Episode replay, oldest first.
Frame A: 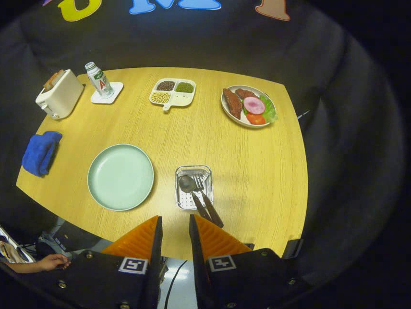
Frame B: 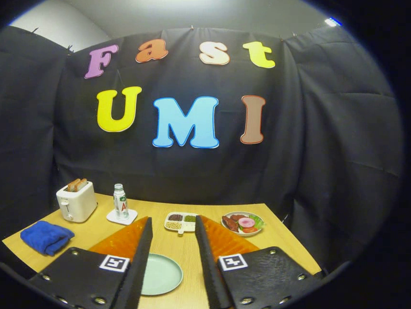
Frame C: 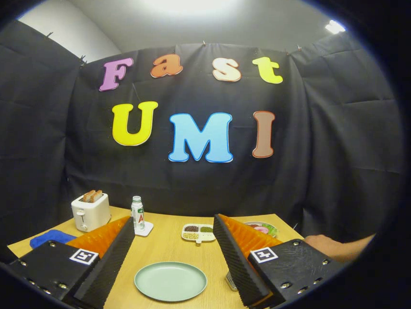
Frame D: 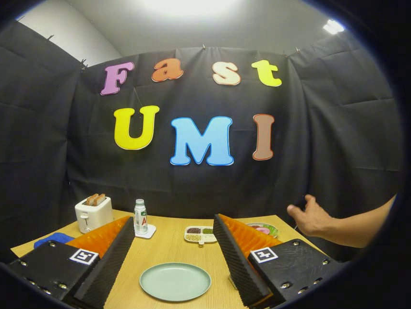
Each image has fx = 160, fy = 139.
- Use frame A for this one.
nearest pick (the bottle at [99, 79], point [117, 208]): point [117, 208]
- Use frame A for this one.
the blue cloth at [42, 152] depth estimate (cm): 32.2
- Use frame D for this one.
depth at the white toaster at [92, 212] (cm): 48.6
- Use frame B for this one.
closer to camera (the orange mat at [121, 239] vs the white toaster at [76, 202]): orange mat
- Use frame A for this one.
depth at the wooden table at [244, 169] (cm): 42.6
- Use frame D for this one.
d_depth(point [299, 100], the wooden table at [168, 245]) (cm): 39.8
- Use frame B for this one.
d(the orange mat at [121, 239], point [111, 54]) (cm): 132.9
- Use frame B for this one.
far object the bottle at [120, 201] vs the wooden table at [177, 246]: bottle
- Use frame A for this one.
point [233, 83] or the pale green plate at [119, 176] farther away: point [233, 83]
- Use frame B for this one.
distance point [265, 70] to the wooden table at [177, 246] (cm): 119.3
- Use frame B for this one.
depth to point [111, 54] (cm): 79.9
